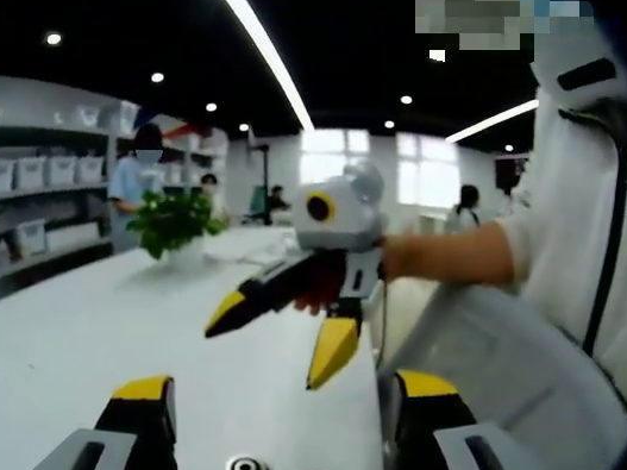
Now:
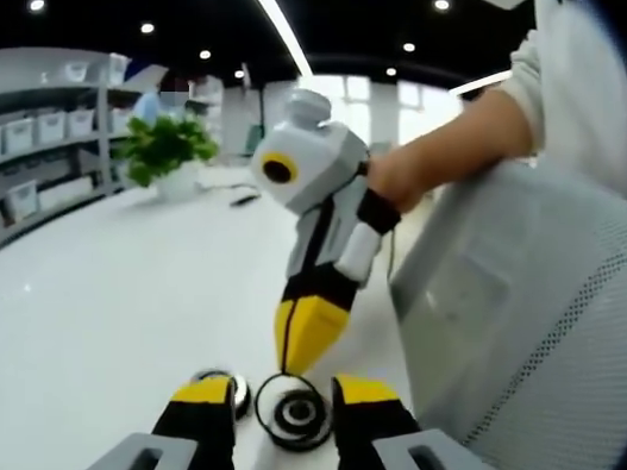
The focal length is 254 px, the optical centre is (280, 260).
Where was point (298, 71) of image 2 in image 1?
[300, 126]
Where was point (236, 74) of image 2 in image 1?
[240, 127]
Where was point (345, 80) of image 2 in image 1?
[345, 134]
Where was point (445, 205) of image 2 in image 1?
[426, 316]
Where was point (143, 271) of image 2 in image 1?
[166, 359]
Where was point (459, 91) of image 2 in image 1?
[456, 138]
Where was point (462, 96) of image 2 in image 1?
[458, 144]
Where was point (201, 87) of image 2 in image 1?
[207, 140]
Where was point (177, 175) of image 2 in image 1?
[187, 248]
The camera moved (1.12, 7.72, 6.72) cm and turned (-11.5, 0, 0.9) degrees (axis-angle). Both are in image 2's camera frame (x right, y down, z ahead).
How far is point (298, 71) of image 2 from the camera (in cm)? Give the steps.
Match in image 1: (300, 126)
Lens distortion: too large to triangulate
Depth by eye ≈ 416.2 cm
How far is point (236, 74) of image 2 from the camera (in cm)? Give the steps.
Match in image 1: (240, 127)
Lens distortion: too large to triangulate
Depth by eye ≈ 414.7 cm
